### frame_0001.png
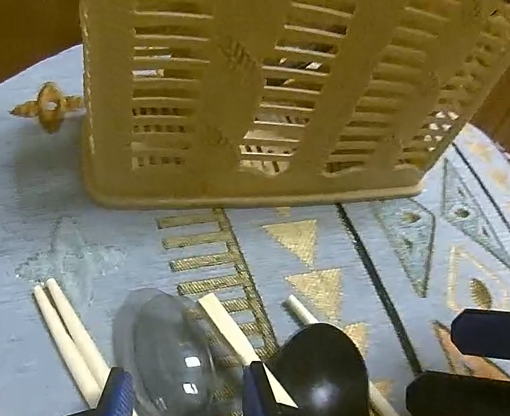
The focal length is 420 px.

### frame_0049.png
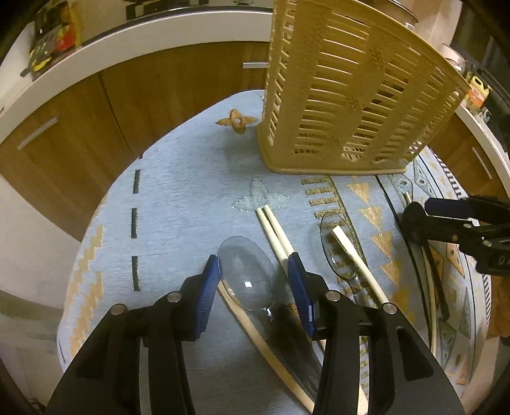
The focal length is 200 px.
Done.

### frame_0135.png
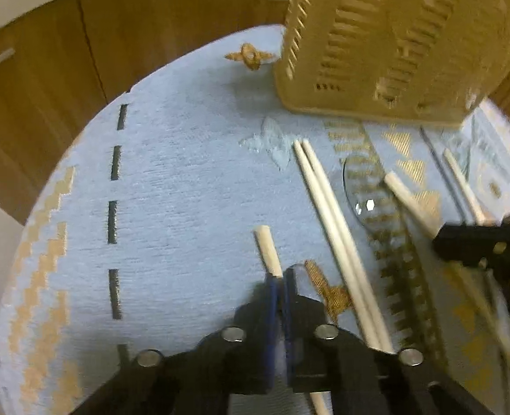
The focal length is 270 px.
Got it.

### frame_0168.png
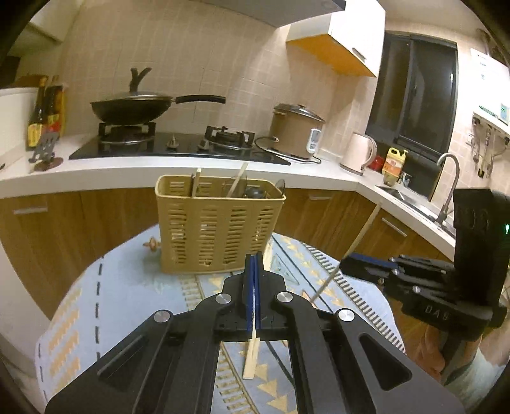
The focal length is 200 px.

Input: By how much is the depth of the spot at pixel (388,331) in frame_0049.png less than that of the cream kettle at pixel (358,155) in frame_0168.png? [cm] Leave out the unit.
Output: 94
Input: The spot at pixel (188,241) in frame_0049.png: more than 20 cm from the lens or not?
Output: No
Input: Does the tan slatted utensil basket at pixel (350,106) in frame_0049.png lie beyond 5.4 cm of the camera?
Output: Yes
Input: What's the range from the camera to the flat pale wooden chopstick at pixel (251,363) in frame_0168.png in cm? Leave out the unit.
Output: 19
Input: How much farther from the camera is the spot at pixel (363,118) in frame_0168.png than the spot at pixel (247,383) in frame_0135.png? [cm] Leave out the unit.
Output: 114
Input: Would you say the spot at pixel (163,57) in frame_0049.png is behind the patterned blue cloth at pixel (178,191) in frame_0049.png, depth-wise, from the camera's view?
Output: Yes
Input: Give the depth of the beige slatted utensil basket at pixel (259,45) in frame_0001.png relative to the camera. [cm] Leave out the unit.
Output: 13
